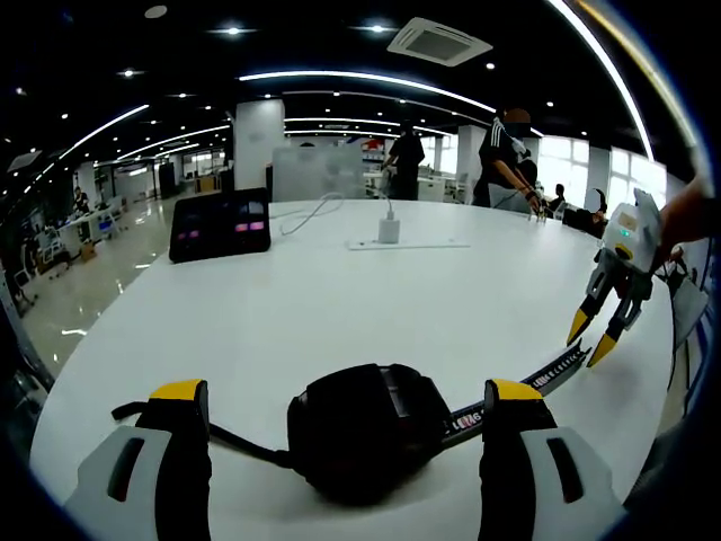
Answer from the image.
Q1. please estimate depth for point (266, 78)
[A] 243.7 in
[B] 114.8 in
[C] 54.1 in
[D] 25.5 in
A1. [B] 114.8 in

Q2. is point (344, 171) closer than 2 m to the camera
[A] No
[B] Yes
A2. [B] Yes

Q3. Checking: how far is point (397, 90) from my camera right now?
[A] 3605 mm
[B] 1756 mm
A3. [A] 3605 mm

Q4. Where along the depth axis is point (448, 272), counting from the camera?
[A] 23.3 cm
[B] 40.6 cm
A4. [B] 40.6 cm

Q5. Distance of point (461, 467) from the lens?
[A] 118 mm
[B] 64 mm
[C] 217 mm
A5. [A] 118 mm

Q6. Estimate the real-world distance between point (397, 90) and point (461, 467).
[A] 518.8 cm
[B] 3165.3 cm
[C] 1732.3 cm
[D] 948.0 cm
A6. [A] 518.8 cm

